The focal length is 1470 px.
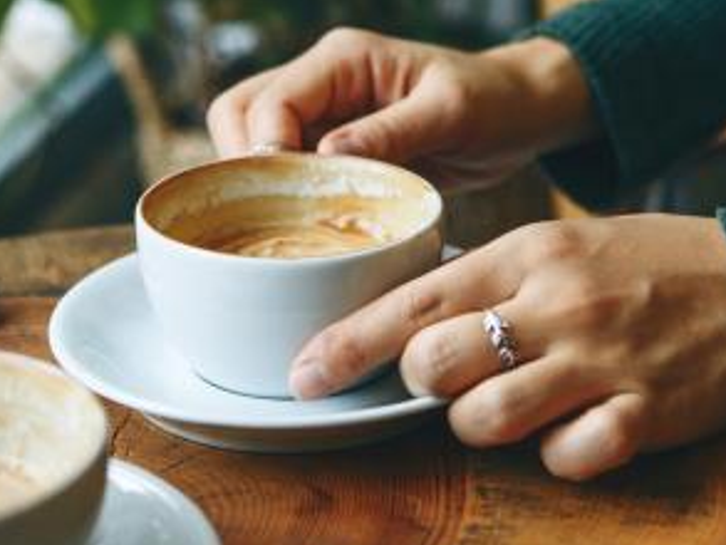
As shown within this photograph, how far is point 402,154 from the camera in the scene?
887 mm

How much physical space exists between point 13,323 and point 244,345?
0.21 m

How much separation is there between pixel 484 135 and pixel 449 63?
0.17ft

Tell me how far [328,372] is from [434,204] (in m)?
0.11

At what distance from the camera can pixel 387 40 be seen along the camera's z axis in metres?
0.91

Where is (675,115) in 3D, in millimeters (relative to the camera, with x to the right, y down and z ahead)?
(220, -112, 1062)

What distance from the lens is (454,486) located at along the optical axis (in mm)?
674

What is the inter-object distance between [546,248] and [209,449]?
0.61ft

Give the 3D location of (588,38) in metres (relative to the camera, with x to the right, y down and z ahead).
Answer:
(0.15, -0.16, 1.02)

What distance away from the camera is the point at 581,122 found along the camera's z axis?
40.7 inches

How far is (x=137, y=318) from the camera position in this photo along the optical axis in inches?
30.1

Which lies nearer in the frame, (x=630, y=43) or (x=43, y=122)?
(x=630, y=43)

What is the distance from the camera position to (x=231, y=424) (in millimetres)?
641

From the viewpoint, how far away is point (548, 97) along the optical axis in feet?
3.28

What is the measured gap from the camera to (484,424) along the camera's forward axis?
66 centimetres

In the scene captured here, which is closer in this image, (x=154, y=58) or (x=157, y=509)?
(x=157, y=509)

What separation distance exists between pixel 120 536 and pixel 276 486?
103mm

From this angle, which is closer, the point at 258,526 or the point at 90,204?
the point at 258,526

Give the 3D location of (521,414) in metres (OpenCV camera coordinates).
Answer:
(0.07, 0.06, 0.67)

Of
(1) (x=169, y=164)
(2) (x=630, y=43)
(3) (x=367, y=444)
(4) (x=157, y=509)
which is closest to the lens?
(4) (x=157, y=509)

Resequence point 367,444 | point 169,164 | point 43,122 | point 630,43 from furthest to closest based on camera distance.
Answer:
point 43,122
point 169,164
point 630,43
point 367,444

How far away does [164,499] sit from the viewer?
60 cm

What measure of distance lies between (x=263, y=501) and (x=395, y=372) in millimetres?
101
